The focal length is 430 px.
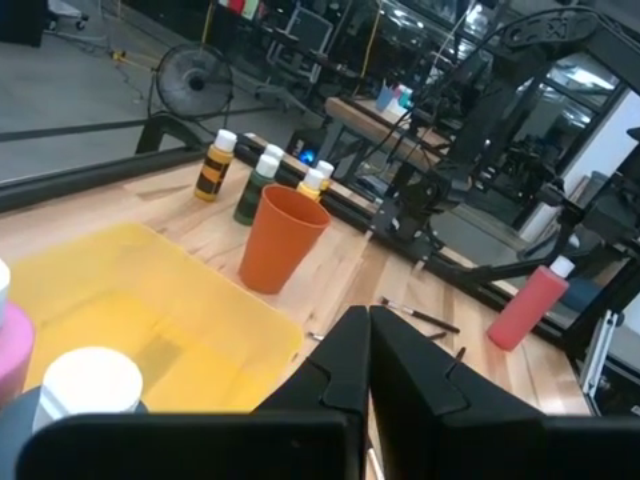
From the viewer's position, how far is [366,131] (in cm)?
198.0

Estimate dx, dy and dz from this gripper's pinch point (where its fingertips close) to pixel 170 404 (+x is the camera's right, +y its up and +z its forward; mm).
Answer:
(-126, -103, 217)

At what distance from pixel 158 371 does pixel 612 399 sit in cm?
80.0

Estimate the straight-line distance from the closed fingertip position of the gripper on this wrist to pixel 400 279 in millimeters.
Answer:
610

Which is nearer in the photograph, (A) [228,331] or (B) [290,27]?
(A) [228,331]

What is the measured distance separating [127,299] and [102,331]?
0.046 meters

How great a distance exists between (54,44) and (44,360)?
4182 millimetres

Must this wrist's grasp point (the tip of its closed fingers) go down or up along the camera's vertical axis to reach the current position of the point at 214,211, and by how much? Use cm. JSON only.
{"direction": "up", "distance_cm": 6.0}

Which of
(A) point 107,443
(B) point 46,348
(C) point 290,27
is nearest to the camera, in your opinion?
(A) point 107,443

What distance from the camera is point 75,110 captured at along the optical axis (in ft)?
9.082

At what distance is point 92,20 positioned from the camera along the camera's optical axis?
433.6cm

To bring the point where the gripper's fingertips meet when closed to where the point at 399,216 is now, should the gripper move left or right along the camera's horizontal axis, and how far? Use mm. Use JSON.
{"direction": "right", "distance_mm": 130}

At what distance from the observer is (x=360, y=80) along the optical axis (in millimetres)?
4337

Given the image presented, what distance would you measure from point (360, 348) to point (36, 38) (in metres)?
4.146

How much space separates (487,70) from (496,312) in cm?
41.6

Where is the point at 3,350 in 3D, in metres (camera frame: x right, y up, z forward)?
(-0.112, -0.039, 0.156)

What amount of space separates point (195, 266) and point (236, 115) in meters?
3.879

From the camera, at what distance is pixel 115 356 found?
0.471 feet

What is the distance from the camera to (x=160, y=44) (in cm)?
459.0

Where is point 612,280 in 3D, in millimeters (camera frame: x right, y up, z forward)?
(502, -70, 716)

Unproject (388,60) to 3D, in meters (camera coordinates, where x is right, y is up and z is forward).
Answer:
(0.683, 1.776, 4.263)

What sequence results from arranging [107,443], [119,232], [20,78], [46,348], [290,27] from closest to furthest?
[107,443] → [46,348] → [119,232] → [20,78] → [290,27]

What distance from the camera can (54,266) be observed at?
1.072 feet

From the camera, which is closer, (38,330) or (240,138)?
(38,330)

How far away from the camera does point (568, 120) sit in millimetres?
4146

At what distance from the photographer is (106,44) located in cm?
401.2

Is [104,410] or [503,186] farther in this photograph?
[503,186]
